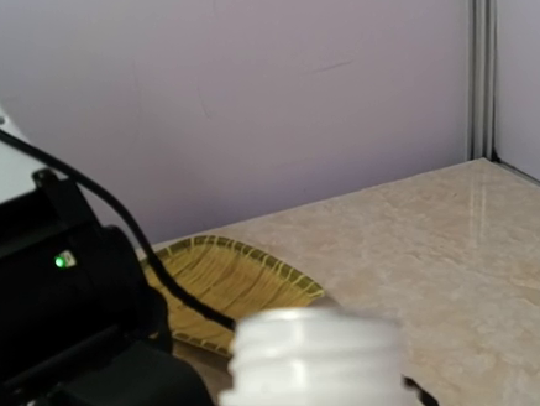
which is deeper the spot at pixel column 531, row 311 or the spot at pixel column 508, row 147
Answer: The spot at pixel column 508, row 147.
Need depth of the spot at pixel column 388, row 40 from the camera.
Answer: Approximately 90 centimetres.
Tell me the distance between the spot at pixel column 66, row 154 and the spot at pixel column 531, row 311.
Answer: Approximately 59 centimetres.
From where this photo was taken, how far away is the spot at pixel column 362, row 160?
Answer: Approximately 96 centimetres.
